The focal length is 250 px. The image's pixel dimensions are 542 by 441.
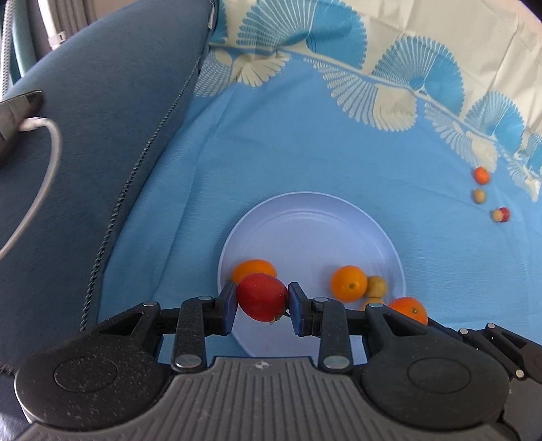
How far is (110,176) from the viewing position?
20.3 cm

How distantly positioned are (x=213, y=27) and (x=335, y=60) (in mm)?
247

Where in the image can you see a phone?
(18, 112)

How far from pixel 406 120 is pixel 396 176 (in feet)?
0.546

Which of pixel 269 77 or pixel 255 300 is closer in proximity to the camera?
pixel 255 300

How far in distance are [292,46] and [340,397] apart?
0.512 m

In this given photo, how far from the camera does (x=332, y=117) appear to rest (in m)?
0.366

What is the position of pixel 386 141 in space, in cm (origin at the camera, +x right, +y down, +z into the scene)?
(20.6, -14.4, 37.2)

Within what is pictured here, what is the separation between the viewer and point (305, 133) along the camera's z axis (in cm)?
34.3

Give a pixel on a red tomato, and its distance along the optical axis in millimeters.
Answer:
(261, 298), 132 millimeters

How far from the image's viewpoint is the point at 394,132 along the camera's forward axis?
385 millimetres

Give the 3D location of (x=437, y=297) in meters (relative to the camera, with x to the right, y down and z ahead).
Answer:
(0.224, 0.090, 0.260)

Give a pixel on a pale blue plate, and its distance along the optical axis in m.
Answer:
(315,231), 0.268 m

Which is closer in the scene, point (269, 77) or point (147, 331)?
point (147, 331)

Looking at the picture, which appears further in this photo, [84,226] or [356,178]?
[356,178]

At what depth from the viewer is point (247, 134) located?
327 mm

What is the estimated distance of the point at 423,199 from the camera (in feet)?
1.080

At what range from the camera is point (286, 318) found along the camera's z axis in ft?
0.741

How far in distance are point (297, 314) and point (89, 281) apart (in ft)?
0.606

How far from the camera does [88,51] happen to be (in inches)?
6.64
